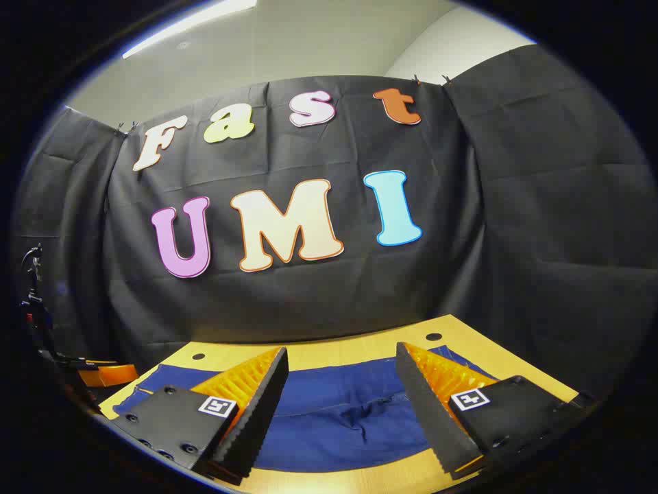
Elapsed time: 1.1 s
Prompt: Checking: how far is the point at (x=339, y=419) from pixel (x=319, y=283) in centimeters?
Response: roughly 56.8 cm

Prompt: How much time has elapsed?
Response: 1.1 seconds

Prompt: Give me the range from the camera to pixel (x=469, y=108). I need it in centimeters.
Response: roughly 80.4 cm

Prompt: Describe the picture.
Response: A two-fingered gripper is held over a light wooden table with a dark blue cloth on it, in front of a black backdrop with colourful letters reading "Fast UMI".

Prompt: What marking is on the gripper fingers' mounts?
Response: Each mount has a small black-and-white square marker on it.

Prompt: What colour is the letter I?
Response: The letter I is light blue.

